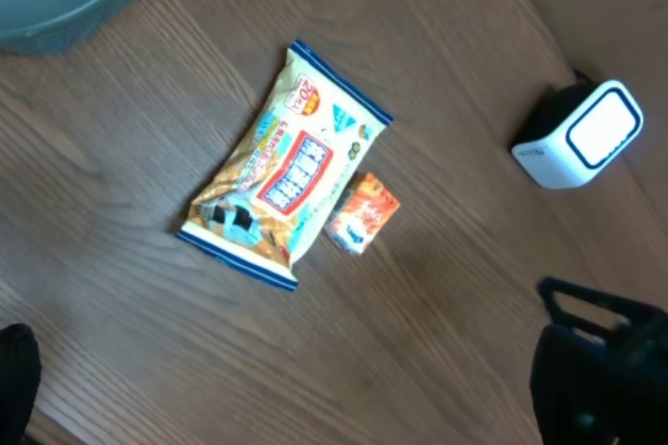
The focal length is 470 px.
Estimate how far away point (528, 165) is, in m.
0.604
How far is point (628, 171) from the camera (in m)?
0.692
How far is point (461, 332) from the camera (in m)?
0.584
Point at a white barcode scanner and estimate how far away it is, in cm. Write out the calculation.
Location: (583, 126)
Edges: (547, 99), (607, 162)
Size in the image = √((607 − 547)² + (162 − 99)²) = 87 px
Actual size ≈ 10.5 cm
Distance from the camera = focal length × actual size / size in the image = 470 × 10.5 / 87 = 56.7 cm
